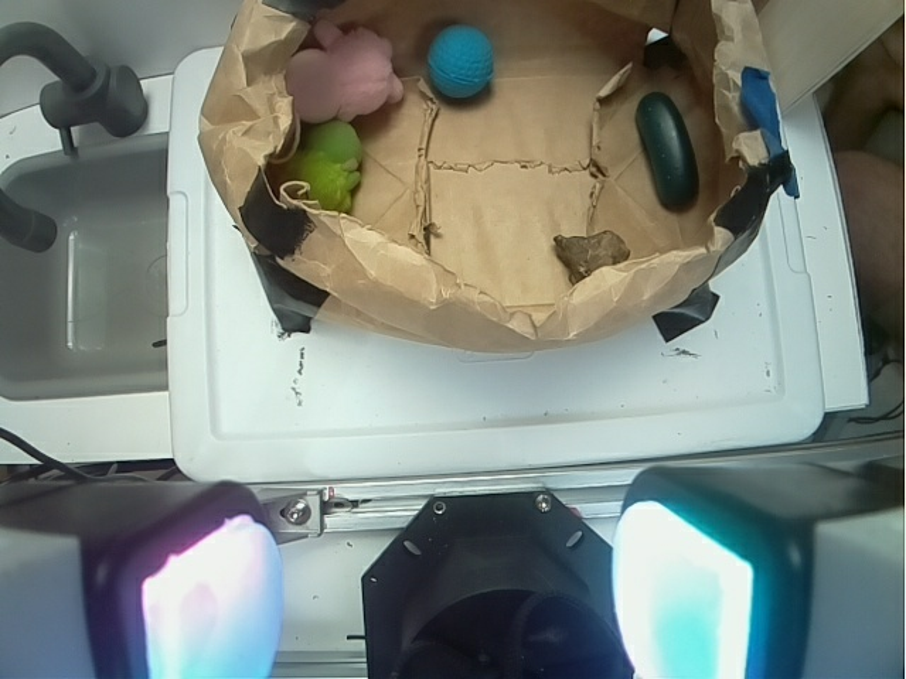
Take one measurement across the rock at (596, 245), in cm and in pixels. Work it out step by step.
Real span ≈ 3.4 cm
Opposite edges: (562, 261), (617, 236)
Span in pixels = sqrt((617 - 562)^2 + (261 - 236)^2) = 60 px
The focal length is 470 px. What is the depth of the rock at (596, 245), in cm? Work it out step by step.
Depth = focal length * real span / span in pixels = 470 * 3.4 / 60 = 26.6 cm
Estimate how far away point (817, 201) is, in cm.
29.8
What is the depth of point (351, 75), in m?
0.260
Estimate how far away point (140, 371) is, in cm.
34.6
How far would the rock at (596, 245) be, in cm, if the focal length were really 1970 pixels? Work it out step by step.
Depth = focal length * real span / span in pixels = 1970 * 3.4 / 60 = 111.6 cm
